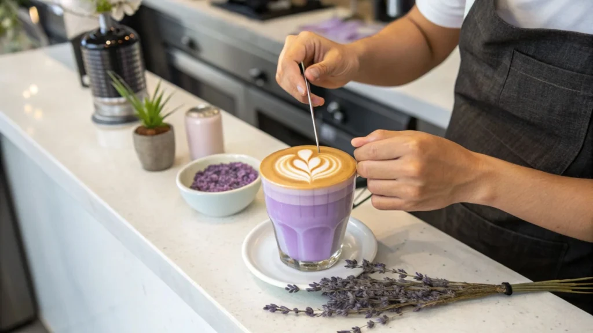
distance from camera to the small white bowl, in millimetres? Answer in a sentence.

Its depth is about 1097mm.

Please tell me the depth of the gray concrete pot as seen from the camera. (in millimetres) Tell me briefly.

1225mm from the camera.

Can I get the width of the gray concrete pot, in millimetres? Answer in a sentence.

It's about 52mm across.

What width must the gripper clear to close on the stainless steel tool, in millimetres? Tell me briefly.

4mm

